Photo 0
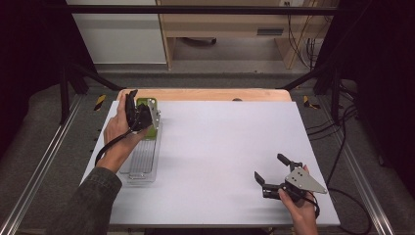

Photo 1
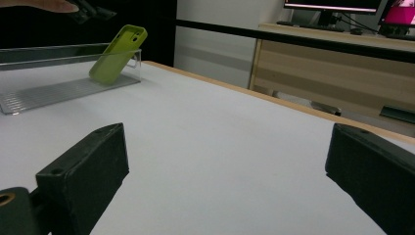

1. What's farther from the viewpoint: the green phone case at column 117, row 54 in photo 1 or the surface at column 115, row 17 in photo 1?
the surface at column 115, row 17 in photo 1
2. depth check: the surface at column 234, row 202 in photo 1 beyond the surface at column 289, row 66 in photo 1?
no
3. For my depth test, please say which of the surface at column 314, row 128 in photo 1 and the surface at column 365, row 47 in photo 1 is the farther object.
the surface at column 365, row 47 in photo 1
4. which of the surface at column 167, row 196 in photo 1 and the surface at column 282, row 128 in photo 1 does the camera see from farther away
the surface at column 282, row 128 in photo 1
